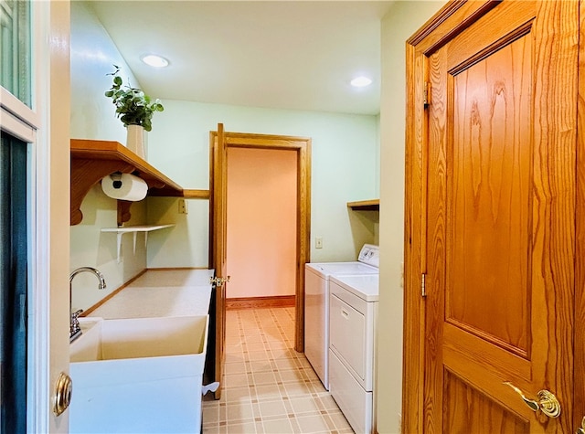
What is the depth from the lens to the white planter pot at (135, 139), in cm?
172.1
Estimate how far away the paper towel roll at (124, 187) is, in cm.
147.3
